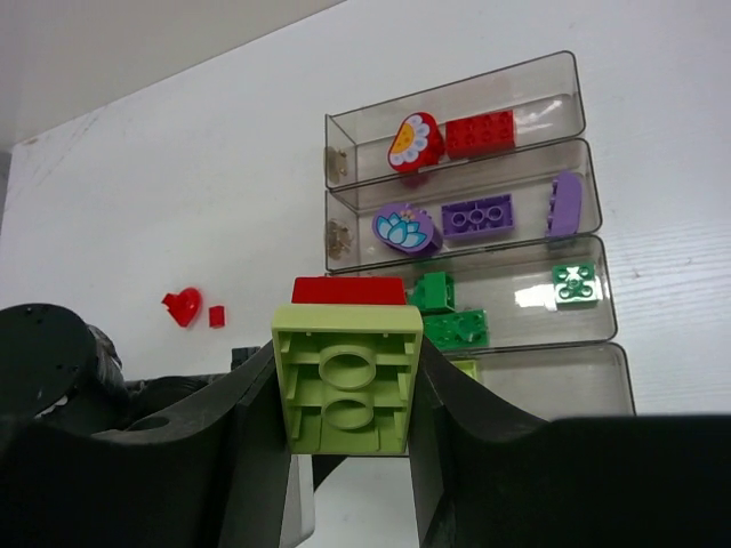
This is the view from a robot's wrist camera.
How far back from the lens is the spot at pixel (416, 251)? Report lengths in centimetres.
Its depth is about 40.8 cm.

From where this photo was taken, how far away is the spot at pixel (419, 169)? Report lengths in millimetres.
About 444 mm.

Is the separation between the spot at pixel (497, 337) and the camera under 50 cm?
yes

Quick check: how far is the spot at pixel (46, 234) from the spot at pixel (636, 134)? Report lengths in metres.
Just about 0.811 m.

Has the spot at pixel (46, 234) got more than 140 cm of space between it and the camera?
no

